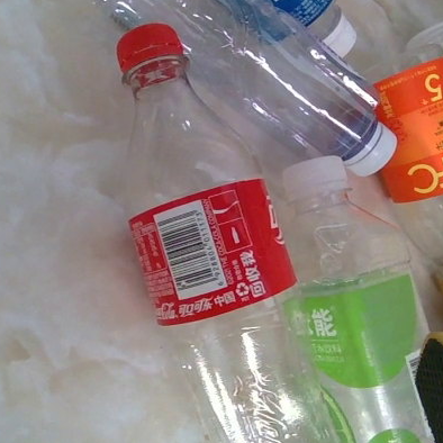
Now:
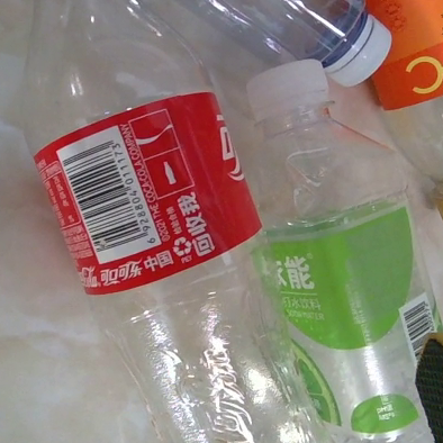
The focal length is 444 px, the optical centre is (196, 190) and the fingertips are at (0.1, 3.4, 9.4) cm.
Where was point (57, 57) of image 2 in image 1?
[153, 148]
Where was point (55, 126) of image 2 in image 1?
[153, 197]
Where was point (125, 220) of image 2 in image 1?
[202, 268]
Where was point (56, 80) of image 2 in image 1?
[152, 164]
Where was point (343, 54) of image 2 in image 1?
[358, 151]
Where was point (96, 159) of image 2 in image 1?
[183, 222]
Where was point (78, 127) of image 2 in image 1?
[171, 199]
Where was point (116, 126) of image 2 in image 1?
[199, 200]
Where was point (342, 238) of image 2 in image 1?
[358, 295]
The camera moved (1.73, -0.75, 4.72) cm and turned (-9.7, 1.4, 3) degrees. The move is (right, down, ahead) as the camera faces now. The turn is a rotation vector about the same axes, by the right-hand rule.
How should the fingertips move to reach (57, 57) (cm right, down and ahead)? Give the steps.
In image 1: (153, 148)
Lens distortion: small
Corrected for the turn = (153, 148) rotated by (9.7, -1.4, -3) degrees = (136, 73)
Parallax in x = 136 − 57 = 79 px
Pixels from centre = 136 − 196 = -60 px
Depth = (focal length × move right − pixels from centre × move ahead) / parallax = (444 × 1.73 − (-60) × 4.72) / 79 = (768.12 − (-283.2)) / 79 = 1051.32 / 79 = 13.3 cm
Right of the camera = (x − centre x) × depth / focal length = (57 − 196) × 13.3 / 444 = -4.2 cm
Down from the camera = (y − centre y) × depth / focal length = (57 − 190) × 13.3 / 444 = -4.0 cm
From the fingertips = (right, down, depth) − fingertips = (-4.2, -4.0, 13.3) − (0.1, 3.4, 9.4) = (-4.3, -7.4, 3.9) cm
Between the fingers? no
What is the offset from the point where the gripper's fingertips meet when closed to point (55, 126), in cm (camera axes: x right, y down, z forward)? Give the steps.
In image 1: (153, 197)
Lens distortion: small
Corrected for the turn = (153, 197) rotated by (9.7, -1.4, -3) degrees = (140, 124)
Parallax in x = 140 − 55 = 85 px
Pixels from centre = 140 − 196 = -56 px
Depth = (focal length × move right − pixels from centre × move ahead) / parallax = (444 × 1.73 − (-56) × 4.72) / 85 = (768.12 − (-264.32)) / 85 = 1032.44 / 85 = 12.1 cm
Right of the camera = (x − centre x) × depth / focal length = (55 − 196) × 12.1 / 444 = -3.8 cm
Down from the camera = (y − centre y) × depth / focal length = (126 − 190) × 12.1 / 444 = -1.7 cm
From the fingertips = (right, down, depth) − fingertips = (-3.8, -1.7, 12.1) − (0.1, 3.4, 9.4) = (-3.9, -5.1, 2.7) cm
Between the fingers? no
